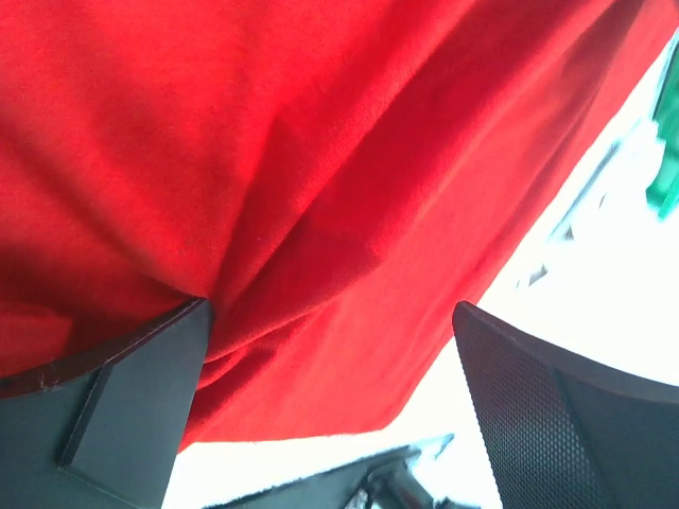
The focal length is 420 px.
farther from camera (the spot at pixel column 107, row 315 vs the spot at pixel column 65, row 159): The spot at pixel column 107, row 315
farther from camera (the spot at pixel column 212, row 25 vs the spot at pixel column 239, row 290): The spot at pixel column 239, row 290
farther from camera (the spot at pixel column 528, row 105 vs the spot at pixel column 16, row 190): The spot at pixel column 528, row 105
Distance (the spot at pixel column 16, row 190, the spot at pixel column 65, row 159): 0.012 metres
line length the spot at pixel column 528, row 105 to the spot at pixel column 348, row 340: 0.168 metres
sensor-to-spot at pixel column 348, row 340 distance: 0.241 metres
line length the spot at pixel column 212, row 25 to the spot at pixel column 239, row 290: 0.084 metres
